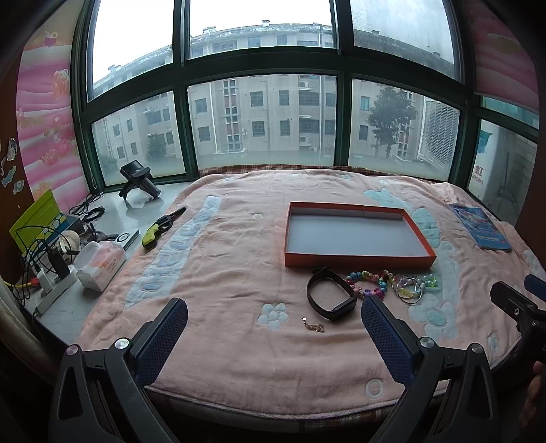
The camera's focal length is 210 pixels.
| nearer of the shallow orange box near (358,261) and point (311,219) | the shallow orange box near (358,261) |
| nearer item, the toy revolver near (162,227) vs the tissue pack near (99,264) | the tissue pack |
| farther item, point (150,117) vs the black wristband near (328,293) | point (150,117) |
